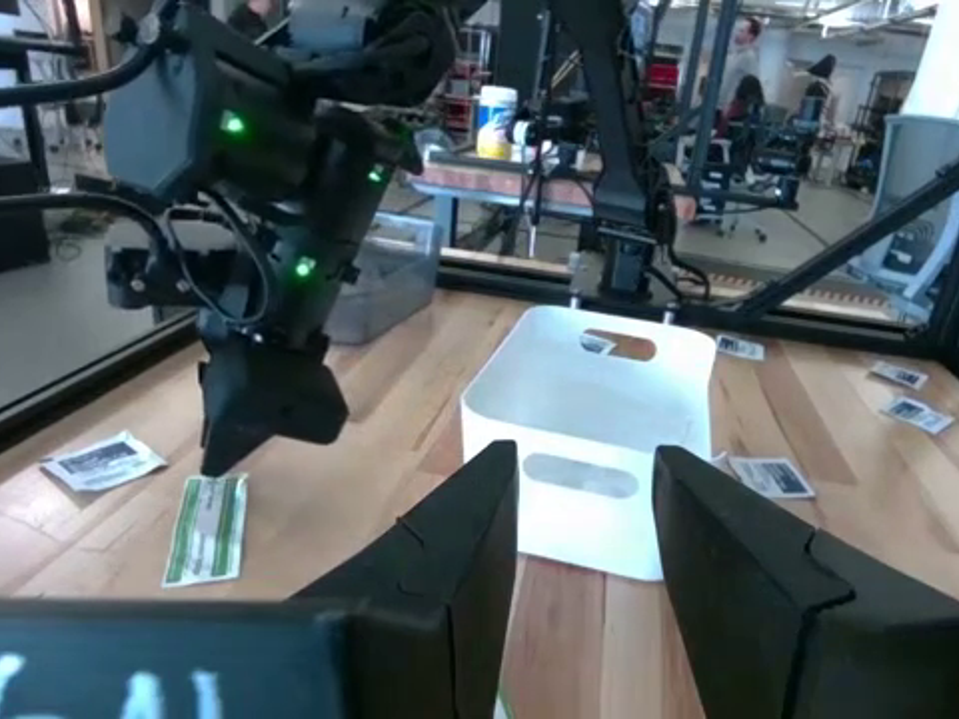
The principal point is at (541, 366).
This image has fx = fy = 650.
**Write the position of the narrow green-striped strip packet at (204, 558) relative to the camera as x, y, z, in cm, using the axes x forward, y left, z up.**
(32.6, 17.0, -9.7)

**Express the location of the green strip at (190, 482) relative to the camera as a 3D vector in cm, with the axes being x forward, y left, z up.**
(38.0, 20.6, -6.8)

